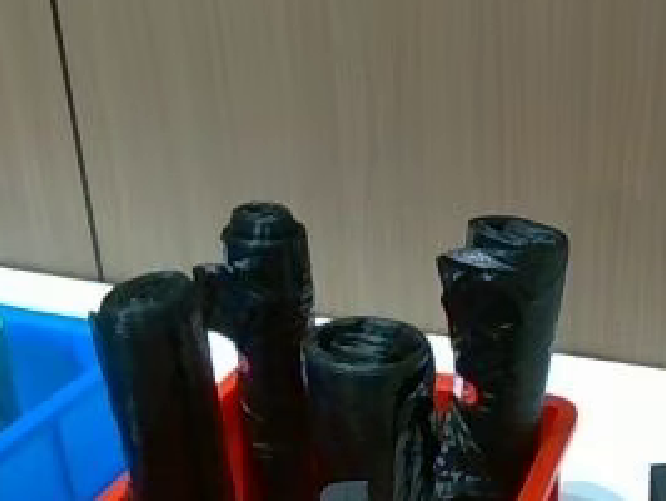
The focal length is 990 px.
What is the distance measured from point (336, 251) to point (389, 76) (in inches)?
5.35

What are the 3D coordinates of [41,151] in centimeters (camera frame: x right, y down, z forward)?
(-21.4, -7.5, 77.5)

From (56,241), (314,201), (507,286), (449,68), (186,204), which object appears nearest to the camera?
(507,286)

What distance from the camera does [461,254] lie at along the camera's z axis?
42.3 cm

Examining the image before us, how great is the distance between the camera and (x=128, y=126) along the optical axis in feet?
2.40

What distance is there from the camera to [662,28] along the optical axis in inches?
21.06

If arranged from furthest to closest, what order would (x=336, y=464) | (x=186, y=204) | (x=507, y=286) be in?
(x=186, y=204) > (x=507, y=286) > (x=336, y=464)

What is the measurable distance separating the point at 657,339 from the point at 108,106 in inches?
16.35

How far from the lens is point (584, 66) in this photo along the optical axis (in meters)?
0.56

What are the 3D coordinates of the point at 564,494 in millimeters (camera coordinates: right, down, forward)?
(123, 130, 518)

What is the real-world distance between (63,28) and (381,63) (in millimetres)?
243

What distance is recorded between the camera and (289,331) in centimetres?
47.1

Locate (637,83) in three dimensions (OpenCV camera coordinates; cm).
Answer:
(17.7, -9.7, 55.4)

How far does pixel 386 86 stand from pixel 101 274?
0.972 feet

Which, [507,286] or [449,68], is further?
[449,68]

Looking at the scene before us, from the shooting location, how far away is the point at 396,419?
334 millimetres

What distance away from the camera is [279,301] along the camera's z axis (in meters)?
0.46

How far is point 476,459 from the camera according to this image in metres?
0.44

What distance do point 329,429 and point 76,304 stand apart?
1.524 ft

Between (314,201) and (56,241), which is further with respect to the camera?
(56,241)

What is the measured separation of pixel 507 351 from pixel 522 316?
1.8 centimetres

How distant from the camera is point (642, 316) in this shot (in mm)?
611
